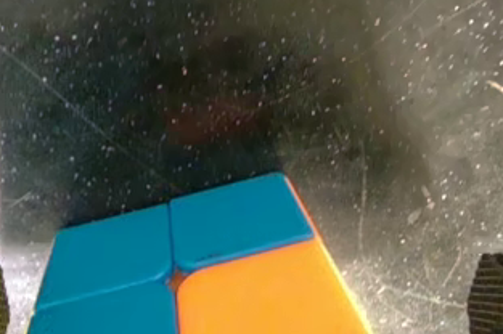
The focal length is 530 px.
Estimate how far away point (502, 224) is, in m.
0.120
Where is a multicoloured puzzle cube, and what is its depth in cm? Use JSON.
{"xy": [195, 307], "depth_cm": 7.9}
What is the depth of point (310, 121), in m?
0.107
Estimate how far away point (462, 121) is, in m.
0.111
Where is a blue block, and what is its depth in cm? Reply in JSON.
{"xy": [237, 220], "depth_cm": 9.6}
